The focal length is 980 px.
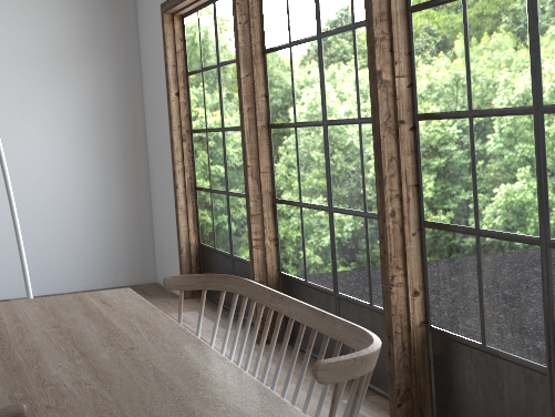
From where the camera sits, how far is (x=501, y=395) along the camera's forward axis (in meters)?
3.67

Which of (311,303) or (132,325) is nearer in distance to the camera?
(132,325)

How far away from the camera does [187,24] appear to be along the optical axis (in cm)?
722

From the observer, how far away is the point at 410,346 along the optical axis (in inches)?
163

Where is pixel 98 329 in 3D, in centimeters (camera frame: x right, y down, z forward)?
(-51, 34, 274)

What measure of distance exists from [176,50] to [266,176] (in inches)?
78.3

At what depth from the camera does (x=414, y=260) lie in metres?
4.11

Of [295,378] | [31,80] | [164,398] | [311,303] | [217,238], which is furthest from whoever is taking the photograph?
[31,80]

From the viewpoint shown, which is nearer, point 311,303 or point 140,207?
point 311,303

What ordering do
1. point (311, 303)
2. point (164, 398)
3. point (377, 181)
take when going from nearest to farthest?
point (164, 398) < point (377, 181) < point (311, 303)

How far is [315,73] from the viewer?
501cm

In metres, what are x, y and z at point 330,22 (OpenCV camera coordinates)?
(0.25, -0.90, 4.76)

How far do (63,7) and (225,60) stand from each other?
2.20 m

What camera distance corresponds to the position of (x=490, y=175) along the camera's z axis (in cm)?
359

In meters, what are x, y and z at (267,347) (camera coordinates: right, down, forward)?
(-0.06, 0.80, 5.72)

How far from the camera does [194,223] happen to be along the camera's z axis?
7445 millimetres

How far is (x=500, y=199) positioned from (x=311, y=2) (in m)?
1.83

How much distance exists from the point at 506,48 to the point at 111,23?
5247 mm

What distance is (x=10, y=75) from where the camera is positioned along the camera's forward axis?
7830 mm

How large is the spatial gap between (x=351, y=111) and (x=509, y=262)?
1.35m

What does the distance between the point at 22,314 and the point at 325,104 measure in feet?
7.55

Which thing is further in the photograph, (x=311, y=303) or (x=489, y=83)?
(x=311, y=303)

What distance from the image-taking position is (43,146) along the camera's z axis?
26.1 feet
